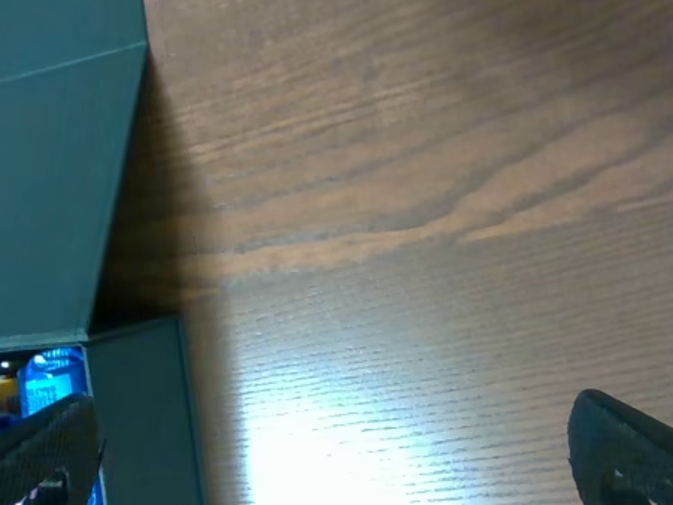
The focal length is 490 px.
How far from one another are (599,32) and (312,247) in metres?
0.18

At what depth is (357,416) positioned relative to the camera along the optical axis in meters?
0.27

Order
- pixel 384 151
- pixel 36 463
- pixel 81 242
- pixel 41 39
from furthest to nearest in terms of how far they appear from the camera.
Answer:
pixel 41 39 → pixel 384 151 → pixel 81 242 → pixel 36 463

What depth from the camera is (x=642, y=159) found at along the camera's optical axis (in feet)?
0.77

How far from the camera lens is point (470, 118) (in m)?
0.25

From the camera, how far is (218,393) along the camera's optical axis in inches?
11.37

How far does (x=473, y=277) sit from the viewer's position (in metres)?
0.26

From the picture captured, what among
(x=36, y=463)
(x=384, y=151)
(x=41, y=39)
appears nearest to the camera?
(x=36, y=463)

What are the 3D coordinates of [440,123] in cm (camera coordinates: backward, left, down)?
(-25.6, -5.5, -6.8)

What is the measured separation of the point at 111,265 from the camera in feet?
0.99

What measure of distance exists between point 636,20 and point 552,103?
53 millimetres

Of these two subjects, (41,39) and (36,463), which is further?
(41,39)

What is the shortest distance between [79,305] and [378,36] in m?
0.20

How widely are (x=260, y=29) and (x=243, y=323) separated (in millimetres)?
170

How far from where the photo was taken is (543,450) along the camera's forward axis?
0.25 metres

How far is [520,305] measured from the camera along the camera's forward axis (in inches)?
9.85

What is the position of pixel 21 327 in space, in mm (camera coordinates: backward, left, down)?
(-221, 147, 35)

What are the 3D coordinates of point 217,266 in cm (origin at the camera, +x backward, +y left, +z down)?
(-28.7, 7.1, 0.8)

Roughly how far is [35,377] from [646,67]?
32.5cm

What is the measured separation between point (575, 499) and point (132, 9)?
1.224ft

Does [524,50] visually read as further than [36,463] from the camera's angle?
Yes

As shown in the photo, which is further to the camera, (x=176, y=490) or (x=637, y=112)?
(x=176, y=490)

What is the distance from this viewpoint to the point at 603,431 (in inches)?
3.34
